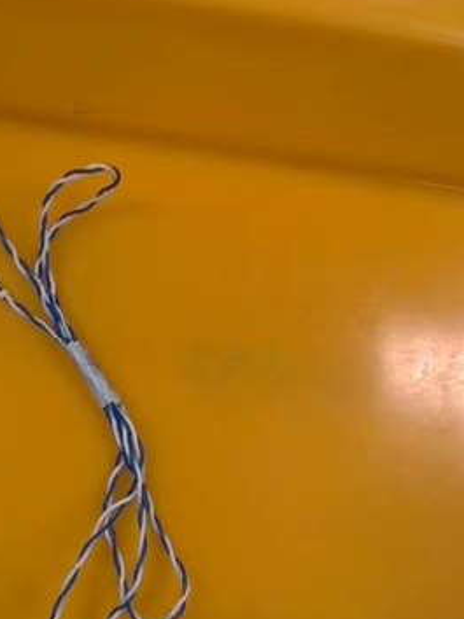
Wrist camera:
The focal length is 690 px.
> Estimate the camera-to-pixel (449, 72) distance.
178 mm
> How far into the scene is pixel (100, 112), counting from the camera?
200 mm
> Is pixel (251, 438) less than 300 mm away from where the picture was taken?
yes
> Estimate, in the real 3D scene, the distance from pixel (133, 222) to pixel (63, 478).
78 mm
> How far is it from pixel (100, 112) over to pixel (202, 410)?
92 mm
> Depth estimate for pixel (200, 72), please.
180 mm
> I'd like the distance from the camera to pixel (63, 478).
191 mm
